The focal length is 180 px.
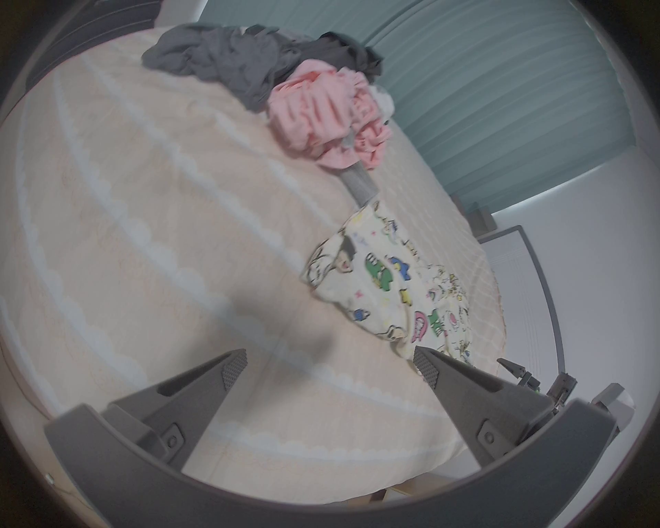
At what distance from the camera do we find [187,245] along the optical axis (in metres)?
0.118

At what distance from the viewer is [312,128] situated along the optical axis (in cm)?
18.3

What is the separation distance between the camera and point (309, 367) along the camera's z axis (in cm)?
15.3

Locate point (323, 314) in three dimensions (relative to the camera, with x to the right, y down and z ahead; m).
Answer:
(-0.006, 0.053, 0.182)

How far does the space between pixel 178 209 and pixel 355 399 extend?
25.8 cm

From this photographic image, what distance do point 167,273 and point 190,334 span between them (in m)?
0.048

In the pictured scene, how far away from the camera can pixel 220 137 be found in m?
0.158

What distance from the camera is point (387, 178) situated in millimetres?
404

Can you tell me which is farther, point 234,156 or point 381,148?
point 381,148

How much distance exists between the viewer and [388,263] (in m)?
0.228

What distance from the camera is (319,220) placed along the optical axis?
218 millimetres

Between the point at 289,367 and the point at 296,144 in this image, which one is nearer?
the point at 289,367

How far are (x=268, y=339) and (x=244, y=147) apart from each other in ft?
0.691

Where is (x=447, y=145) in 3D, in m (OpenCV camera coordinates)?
(0.909, -0.918, 1.054)

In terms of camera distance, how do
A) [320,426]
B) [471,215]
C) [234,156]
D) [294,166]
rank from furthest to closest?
[471,215], [294,166], [234,156], [320,426]

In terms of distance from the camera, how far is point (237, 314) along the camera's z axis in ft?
0.424

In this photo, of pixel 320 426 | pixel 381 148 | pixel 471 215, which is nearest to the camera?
pixel 320 426

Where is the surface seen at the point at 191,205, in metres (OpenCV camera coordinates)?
(-0.120, -0.051, 0.127)

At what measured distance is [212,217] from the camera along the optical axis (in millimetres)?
137

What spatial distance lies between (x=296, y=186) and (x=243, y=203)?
76 mm

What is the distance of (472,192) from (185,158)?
1976 millimetres

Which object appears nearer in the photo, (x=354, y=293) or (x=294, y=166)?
(x=354, y=293)

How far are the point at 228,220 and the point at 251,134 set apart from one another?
0.132 m
